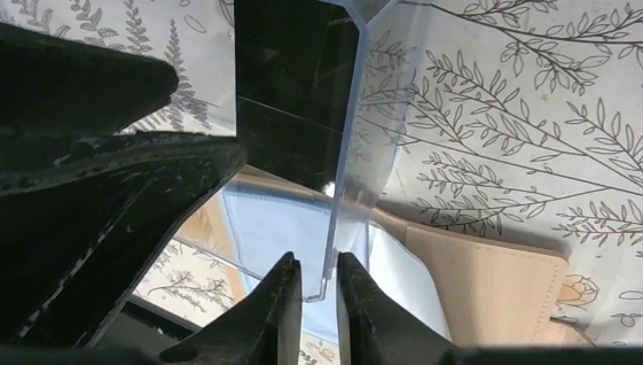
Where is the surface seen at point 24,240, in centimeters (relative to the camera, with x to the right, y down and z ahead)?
(-6.6, 1.3, 10.8)

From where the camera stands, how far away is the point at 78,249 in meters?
0.117

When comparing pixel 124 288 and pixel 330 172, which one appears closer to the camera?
pixel 124 288

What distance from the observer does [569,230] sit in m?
0.172

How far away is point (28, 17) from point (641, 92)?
0.808 ft

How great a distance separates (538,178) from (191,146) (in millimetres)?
112

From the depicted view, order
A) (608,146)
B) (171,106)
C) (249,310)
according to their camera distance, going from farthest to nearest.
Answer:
(171,106)
(608,146)
(249,310)

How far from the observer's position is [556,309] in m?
0.194

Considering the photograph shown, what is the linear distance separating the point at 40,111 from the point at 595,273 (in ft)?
0.624

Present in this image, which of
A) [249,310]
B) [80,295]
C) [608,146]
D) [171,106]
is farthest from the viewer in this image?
[171,106]

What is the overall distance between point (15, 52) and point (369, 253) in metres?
0.143

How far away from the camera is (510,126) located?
0.522 feet

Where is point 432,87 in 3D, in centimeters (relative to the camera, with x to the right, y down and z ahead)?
(3.6, -3.1, 16.3)

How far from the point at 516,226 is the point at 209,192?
0.362 feet

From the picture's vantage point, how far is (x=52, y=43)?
0.137m

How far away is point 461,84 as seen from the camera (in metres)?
0.158

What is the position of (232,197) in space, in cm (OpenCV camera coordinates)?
(-3.9, 0.7, 21.9)

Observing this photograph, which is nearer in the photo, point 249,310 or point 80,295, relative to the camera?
point 249,310

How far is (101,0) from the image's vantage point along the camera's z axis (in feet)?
0.664

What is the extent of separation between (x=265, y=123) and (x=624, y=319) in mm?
153

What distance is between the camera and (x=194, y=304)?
1.062 feet

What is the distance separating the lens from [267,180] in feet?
0.687
